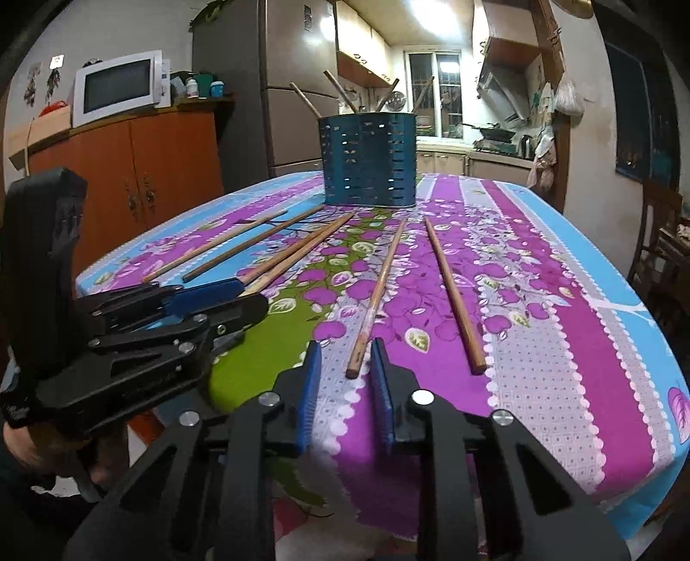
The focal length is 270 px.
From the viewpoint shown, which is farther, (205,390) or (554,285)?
(554,285)

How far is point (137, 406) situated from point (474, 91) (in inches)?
152.31

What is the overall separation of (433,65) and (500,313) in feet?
12.860

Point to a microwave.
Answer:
(117,86)

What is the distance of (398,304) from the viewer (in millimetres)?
167

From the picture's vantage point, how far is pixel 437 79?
259.5 centimetres

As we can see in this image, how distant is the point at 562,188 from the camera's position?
1017 millimetres

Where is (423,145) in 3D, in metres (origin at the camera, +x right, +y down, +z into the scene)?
(0.930, -1.695, 2.793)

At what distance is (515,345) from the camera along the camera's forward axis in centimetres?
12.6

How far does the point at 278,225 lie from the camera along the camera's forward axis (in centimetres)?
31.3

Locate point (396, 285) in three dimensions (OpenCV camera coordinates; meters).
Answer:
(0.036, 0.000, 0.188)

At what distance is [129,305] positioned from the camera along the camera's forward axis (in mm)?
122

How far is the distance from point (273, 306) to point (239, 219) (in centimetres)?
27.1

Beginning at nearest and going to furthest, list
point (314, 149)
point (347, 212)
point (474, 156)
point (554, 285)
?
1. point (554, 285)
2. point (347, 212)
3. point (314, 149)
4. point (474, 156)

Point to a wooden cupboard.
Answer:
[130,173]

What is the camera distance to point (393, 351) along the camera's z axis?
133 millimetres

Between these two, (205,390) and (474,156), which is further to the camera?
(474,156)

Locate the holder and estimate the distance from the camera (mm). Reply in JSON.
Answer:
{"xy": [369, 160], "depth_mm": 338}

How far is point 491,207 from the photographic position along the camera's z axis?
37.2 centimetres

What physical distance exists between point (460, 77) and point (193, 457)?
3999mm
